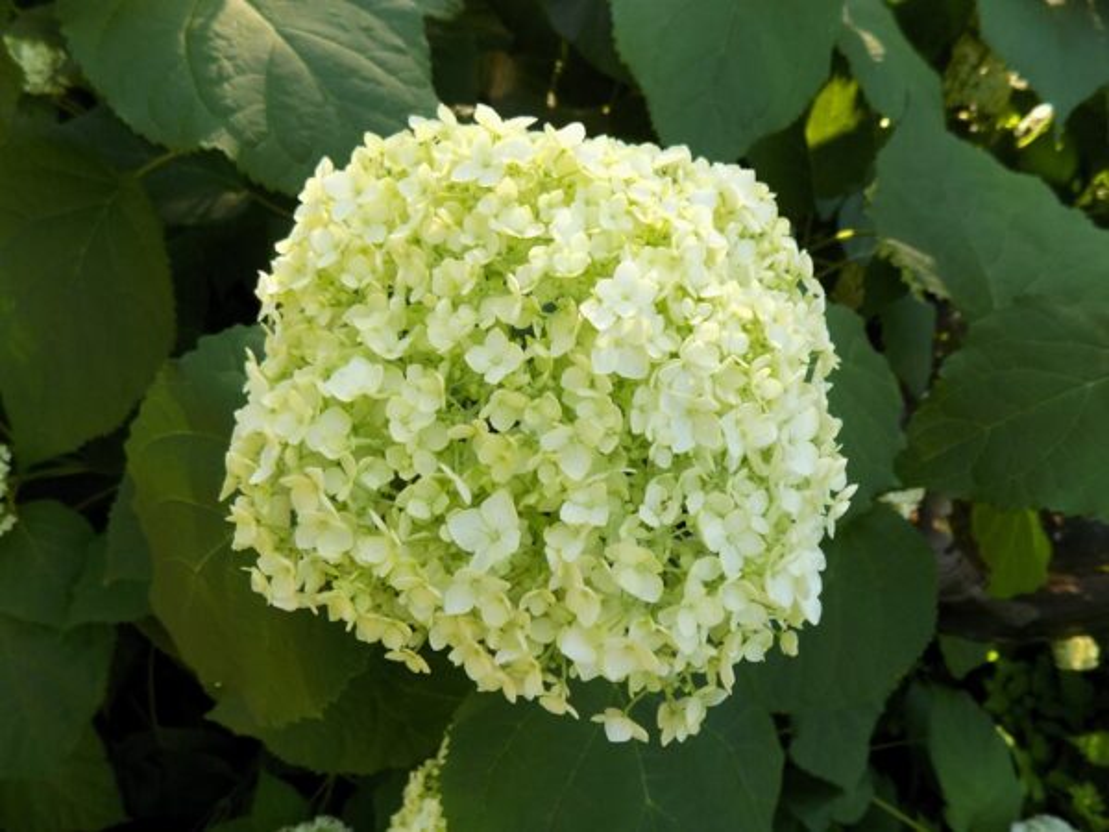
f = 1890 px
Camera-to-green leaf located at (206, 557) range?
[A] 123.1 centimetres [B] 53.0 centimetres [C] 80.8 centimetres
B

